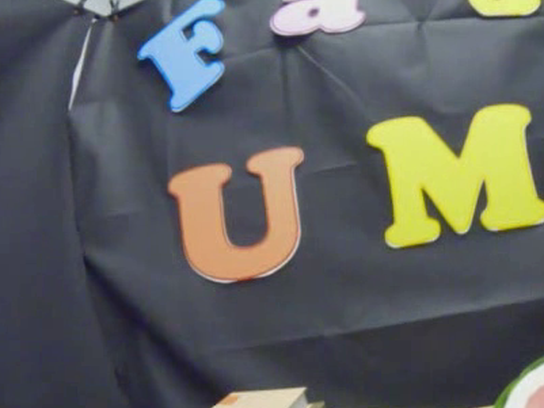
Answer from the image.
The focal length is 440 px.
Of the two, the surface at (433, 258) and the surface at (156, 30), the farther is the surface at (156, 30).
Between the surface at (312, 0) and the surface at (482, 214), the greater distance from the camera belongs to the surface at (312, 0).
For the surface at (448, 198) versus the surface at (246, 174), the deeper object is the surface at (246, 174).
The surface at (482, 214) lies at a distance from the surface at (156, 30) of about 1267 millimetres.
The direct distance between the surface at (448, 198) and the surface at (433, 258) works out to 152 millimetres.
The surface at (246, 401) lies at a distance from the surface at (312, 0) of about 1160 millimetres.
